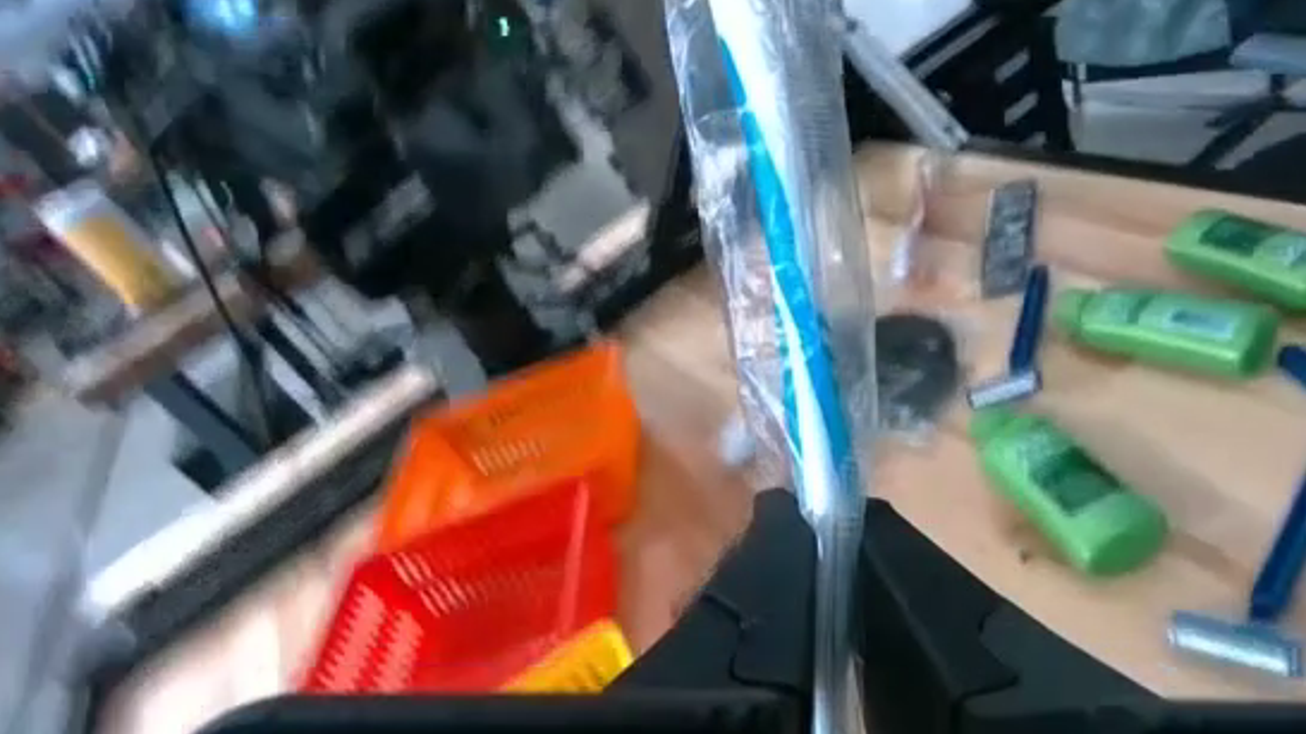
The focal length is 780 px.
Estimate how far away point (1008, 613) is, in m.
0.07
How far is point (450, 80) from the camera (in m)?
0.39
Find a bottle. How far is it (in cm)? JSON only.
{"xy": [1099, 520], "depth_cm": 30.0}
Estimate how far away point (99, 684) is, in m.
0.54
